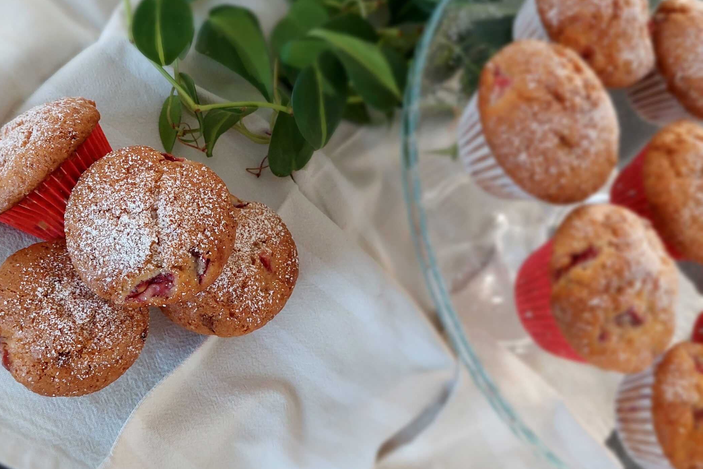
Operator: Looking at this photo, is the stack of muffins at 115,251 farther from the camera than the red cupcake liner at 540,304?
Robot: No.
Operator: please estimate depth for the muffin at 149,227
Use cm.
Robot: Depth: 27.0 centimeters.
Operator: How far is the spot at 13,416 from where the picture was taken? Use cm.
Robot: The spot at 13,416 sits about 32.3 centimeters away.
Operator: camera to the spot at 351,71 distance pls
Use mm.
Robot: 278 millimeters or so.
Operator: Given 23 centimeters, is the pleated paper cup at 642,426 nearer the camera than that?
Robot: No.
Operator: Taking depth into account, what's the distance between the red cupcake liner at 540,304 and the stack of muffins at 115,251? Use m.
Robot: Looks like 0.191 meters.
